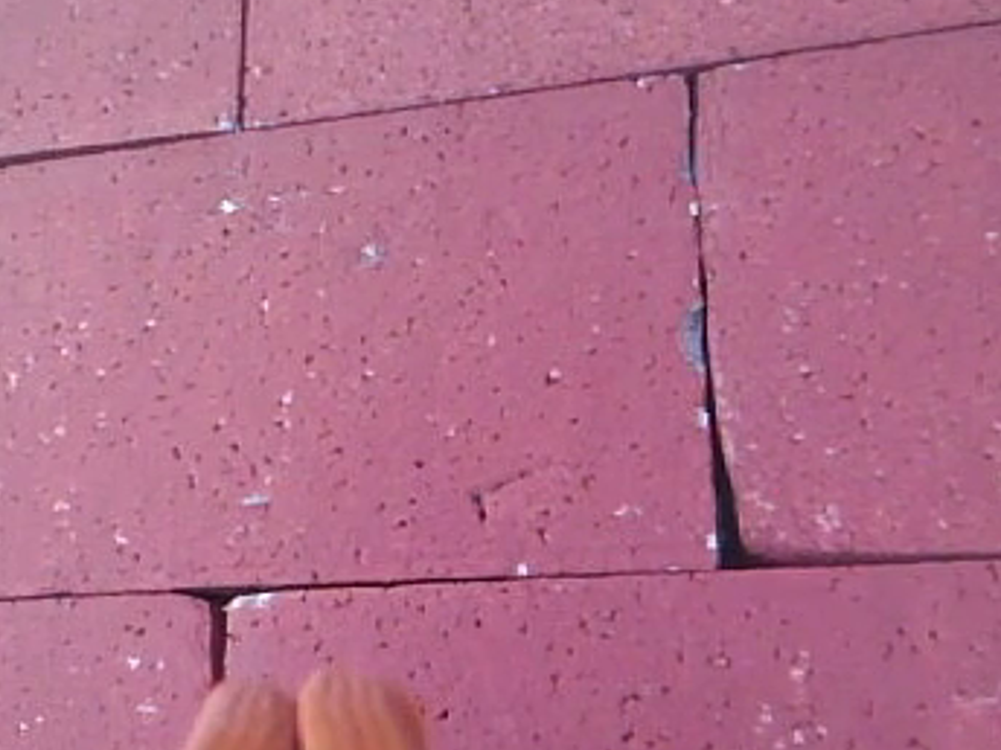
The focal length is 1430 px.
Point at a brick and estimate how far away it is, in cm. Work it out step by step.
Position in the image: (976, 234)
Opposite edges: (971, 33), (990, 550)
Size in pixels = sqrt((990 - 971)**2 + (550 - 33)**2) = 517 px
Actual size ~ 11.5 cm
Distance from the camera = focal length * actual size / size in pixels = 1430 * 11.5 / 517 = 31.8 cm
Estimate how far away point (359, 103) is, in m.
0.36
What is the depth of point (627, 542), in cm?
31.2
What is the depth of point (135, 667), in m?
0.34
